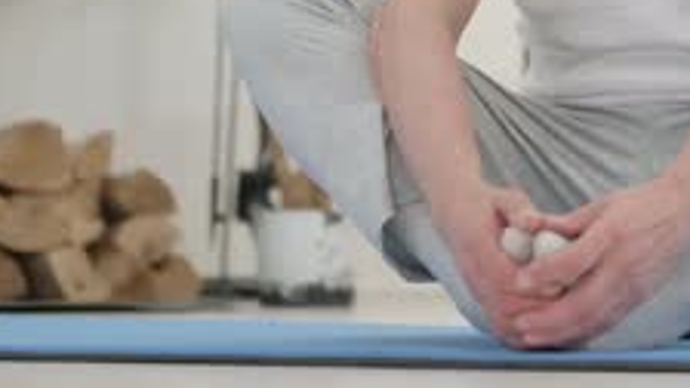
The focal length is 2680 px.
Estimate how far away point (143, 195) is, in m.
4.633
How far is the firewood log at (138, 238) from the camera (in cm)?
458.2
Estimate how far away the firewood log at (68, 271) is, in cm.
444.5
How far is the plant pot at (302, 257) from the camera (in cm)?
454.3
